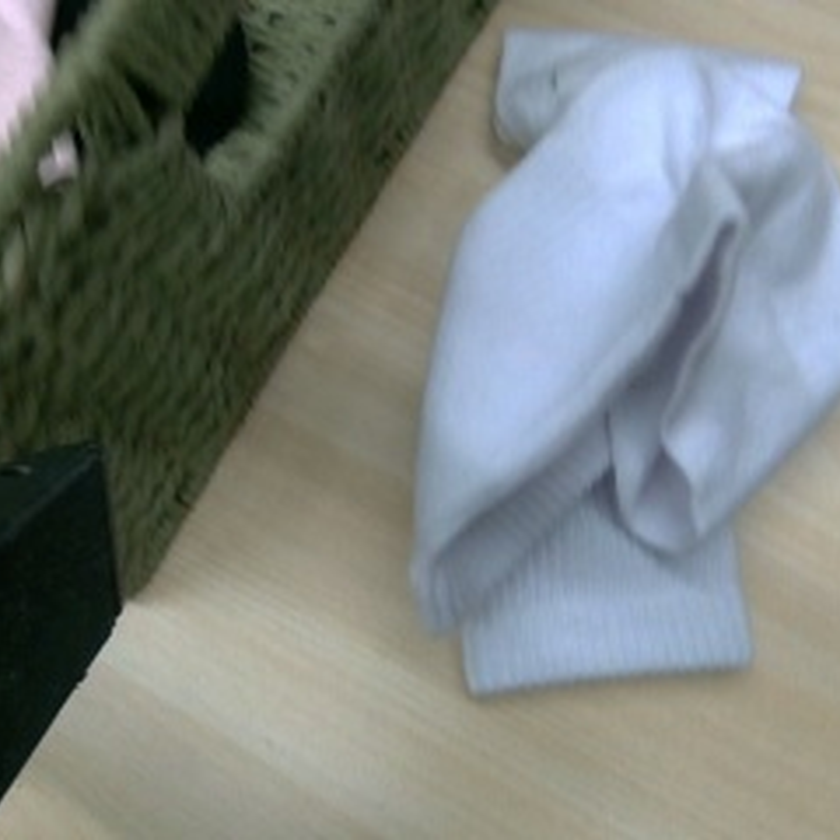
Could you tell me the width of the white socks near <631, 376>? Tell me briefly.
Best guess: 96 millimetres.
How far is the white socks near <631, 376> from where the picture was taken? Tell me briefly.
168 millimetres.
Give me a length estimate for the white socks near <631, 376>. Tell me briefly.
Probably 158 millimetres.
